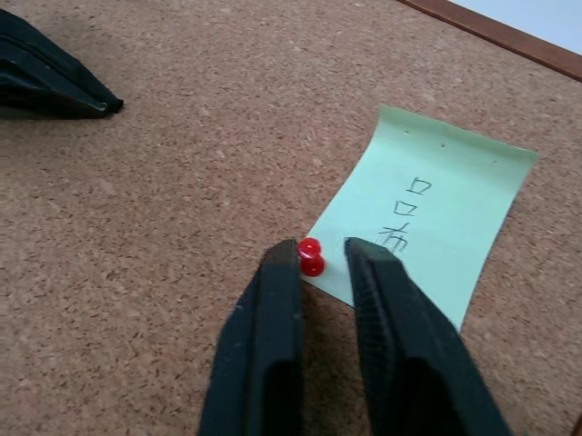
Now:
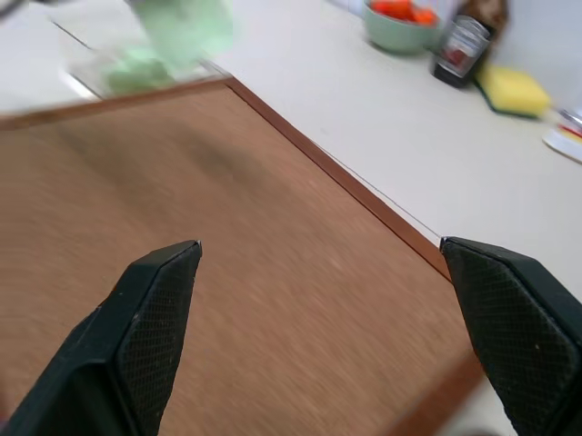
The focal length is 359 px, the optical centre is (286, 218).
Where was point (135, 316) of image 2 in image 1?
on the gripper
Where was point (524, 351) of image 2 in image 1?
on the gripper
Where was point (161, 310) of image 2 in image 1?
on the gripper
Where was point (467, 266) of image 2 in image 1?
on the gripper
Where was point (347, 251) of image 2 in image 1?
[438, 78]
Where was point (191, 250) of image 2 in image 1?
on the gripper
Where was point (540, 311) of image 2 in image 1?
on the gripper
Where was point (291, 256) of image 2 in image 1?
[352, 96]
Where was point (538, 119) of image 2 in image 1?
out of view
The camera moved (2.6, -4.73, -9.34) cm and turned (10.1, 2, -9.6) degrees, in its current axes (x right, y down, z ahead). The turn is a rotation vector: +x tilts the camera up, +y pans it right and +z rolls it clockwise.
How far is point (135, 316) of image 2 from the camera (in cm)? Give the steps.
Same point in image 1: it moves with the camera, so can't triangulate
Depth by eye: about 6.3 cm
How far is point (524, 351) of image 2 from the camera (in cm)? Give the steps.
Same point in image 1: it moves with the camera, so can't triangulate
Depth by eye: about 6.8 cm
